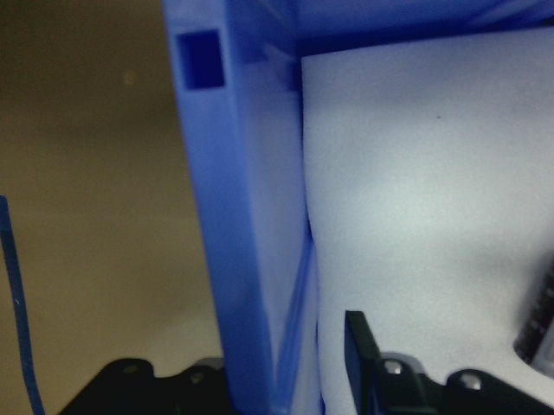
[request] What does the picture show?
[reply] A close view of a blue plastic bin with a white lining and a dark cylindrical object inside, with black gripper fingers at the bottom edge and a tan surface with a blue line on the left.
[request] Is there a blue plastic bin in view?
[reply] Yes, part of a blue plastic bin is in view.
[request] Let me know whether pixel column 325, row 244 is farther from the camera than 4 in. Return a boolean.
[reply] true
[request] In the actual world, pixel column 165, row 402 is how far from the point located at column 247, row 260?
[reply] about 1.8 in
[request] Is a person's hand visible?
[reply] No, no hand is visible.
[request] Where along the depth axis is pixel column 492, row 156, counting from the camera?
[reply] about 6.9 in
